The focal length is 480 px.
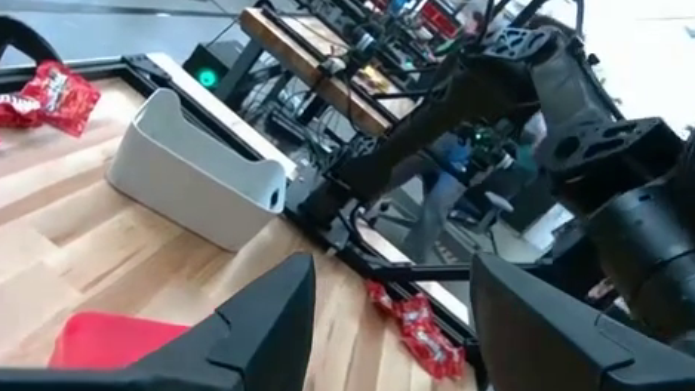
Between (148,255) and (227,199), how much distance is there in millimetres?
102

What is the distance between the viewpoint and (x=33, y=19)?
93.12 inches

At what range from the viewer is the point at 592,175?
284mm

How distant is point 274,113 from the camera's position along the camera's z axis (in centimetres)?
281.2

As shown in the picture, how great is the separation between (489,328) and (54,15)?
10.109 feet

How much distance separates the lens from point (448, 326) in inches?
31.41

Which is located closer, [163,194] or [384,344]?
[163,194]

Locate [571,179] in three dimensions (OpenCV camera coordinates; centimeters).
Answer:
(13.8, -1.0, 29.3)

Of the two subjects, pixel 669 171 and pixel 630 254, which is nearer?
pixel 630 254

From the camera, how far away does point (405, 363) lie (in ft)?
2.177

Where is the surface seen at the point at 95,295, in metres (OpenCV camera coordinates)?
(-0.220, 0.087, 0.420)

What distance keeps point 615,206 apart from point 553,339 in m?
0.214

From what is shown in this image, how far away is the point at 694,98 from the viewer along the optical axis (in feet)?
13.581

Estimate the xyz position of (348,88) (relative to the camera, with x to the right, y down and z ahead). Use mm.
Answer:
(6, -399, 1788)

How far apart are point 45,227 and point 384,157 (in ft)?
1.336

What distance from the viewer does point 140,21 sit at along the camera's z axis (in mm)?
3218

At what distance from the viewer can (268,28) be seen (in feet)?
5.550

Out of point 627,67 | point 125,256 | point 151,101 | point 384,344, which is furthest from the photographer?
point 627,67

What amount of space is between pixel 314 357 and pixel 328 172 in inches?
11.51

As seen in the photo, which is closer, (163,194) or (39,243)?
(39,243)

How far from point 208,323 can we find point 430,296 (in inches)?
31.69

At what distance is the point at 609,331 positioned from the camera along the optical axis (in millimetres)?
70

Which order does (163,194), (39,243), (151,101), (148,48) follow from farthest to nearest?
1. (148,48)
2. (151,101)
3. (163,194)
4. (39,243)
